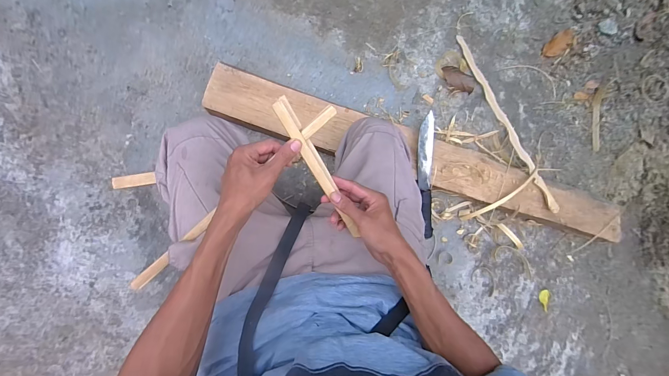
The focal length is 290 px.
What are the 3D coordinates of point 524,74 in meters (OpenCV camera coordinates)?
(0.541, -0.322, 0.830)

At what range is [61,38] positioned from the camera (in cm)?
68.7

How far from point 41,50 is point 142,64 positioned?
0.221 meters

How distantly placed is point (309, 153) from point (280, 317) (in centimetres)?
22.6

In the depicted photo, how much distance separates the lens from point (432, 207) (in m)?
0.777

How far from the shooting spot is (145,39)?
71.0cm

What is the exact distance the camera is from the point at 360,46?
779 millimetres

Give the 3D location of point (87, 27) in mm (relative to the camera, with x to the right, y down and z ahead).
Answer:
(-585, -380, 692)

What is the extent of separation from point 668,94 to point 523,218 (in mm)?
606

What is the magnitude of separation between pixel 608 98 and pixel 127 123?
1.309 m

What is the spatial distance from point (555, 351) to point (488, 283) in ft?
0.902

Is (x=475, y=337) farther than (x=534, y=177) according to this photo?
No

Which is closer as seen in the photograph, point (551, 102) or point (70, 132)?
point (70, 132)

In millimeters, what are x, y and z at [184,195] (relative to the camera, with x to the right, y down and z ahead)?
(-243, 12, 473)

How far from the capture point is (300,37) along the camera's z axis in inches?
29.88

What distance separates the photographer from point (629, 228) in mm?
846

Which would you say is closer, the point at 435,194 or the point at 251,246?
the point at 251,246

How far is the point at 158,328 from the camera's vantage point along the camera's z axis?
316 mm

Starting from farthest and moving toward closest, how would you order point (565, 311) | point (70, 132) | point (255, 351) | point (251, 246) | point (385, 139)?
point (565, 311), point (70, 132), point (385, 139), point (251, 246), point (255, 351)

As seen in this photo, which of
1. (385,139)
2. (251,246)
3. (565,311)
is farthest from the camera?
(565,311)

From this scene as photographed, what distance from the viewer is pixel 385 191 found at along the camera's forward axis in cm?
52.6

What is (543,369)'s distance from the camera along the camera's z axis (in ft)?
2.606

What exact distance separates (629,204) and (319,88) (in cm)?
94.3
